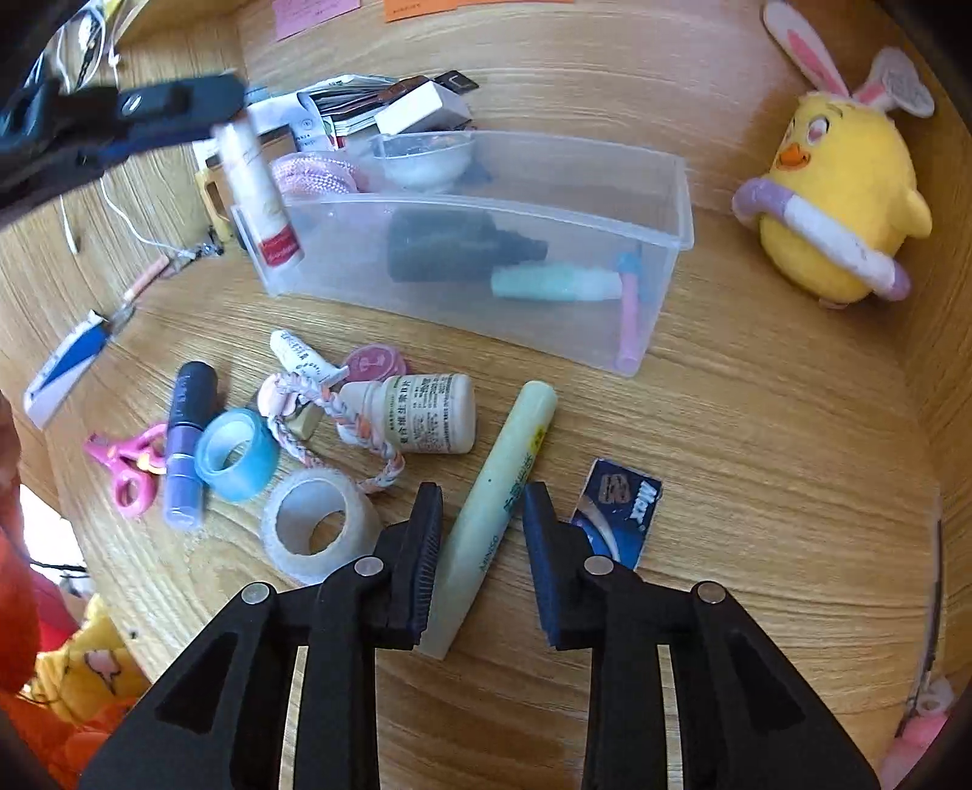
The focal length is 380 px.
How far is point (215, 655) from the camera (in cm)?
4.5
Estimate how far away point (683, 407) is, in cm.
15.0
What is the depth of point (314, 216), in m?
0.165
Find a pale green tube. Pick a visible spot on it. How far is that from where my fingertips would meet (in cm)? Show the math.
Where the fingertips would meet: at (481, 506), depth: about 12.9 cm
Pale green tube: at (517, 450), depth: about 12.7 cm
Ahead = object depth - fingertip depth = 12.7 - 12.9 = -0.2 cm
Right of the fingertips: about 1.2 cm
Down from the fingertips: about -2.0 cm
Distance = sqrt(ahead^2 + right^2 + down^2) = sqrt((-0.2)^2 + 1.2^2 + (-2.0)^2) = 2.3 cm
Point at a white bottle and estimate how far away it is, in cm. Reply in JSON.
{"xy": [426, 414], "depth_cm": 12.5}
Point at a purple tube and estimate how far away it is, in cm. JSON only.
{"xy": [186, 438], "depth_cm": 13.3}
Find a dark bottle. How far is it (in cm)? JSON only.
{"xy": [450, 247], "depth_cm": 15.0}
